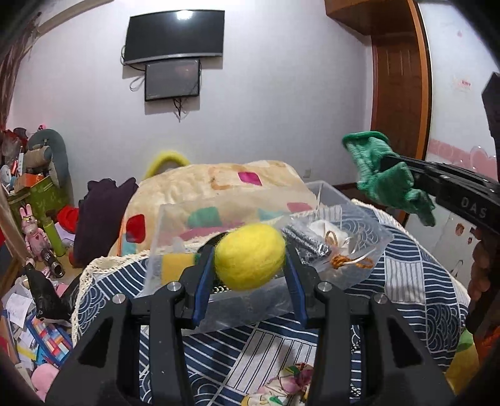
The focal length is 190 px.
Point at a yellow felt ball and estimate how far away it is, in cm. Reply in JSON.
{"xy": [250, 254], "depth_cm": 10.2}
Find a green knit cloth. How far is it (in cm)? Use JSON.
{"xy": [391, 186], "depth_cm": 11.7}
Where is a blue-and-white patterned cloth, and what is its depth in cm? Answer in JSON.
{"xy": [228, 364], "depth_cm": 13.3}
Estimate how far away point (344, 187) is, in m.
2.185
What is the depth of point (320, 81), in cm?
147.8
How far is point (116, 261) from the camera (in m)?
0.245
